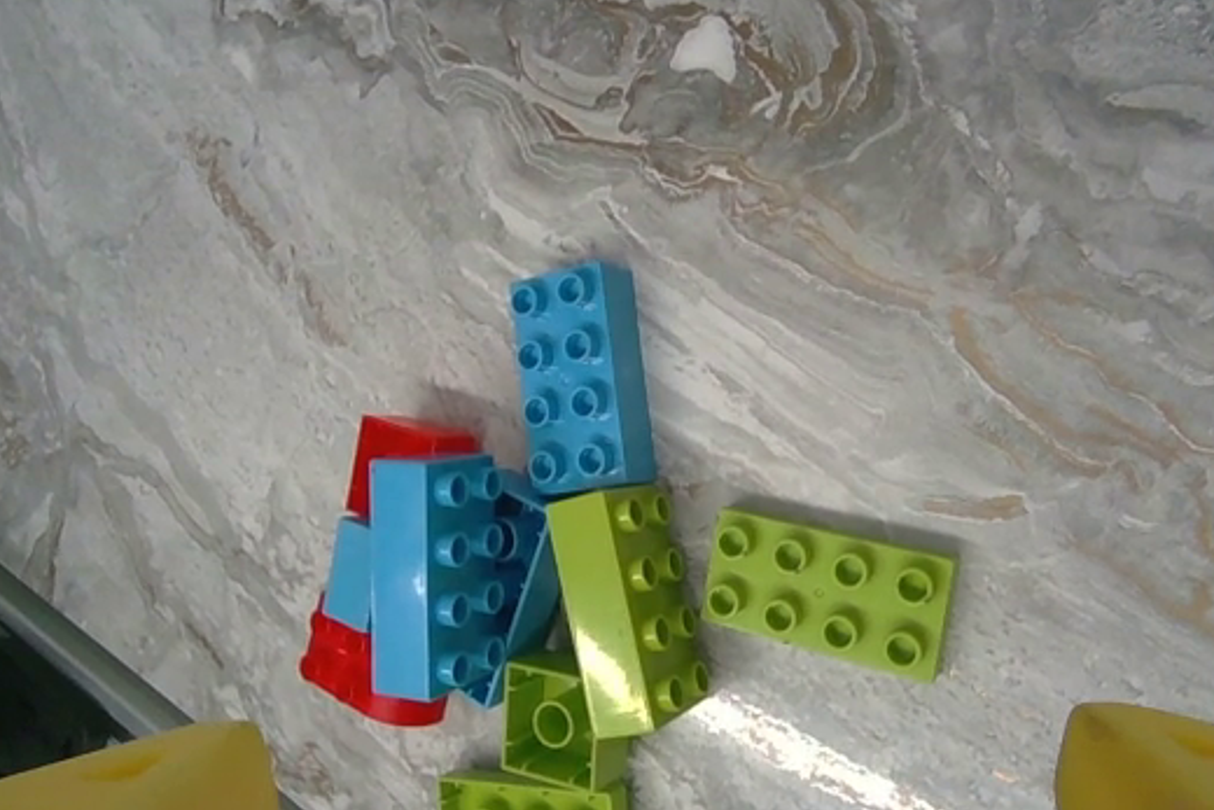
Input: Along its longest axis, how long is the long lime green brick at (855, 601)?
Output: approx. 6.2 cm
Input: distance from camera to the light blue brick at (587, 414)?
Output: approx. 25.6 cm
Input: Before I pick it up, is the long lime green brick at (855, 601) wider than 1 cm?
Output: yes
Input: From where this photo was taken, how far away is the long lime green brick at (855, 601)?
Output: approx. 23.2 cm
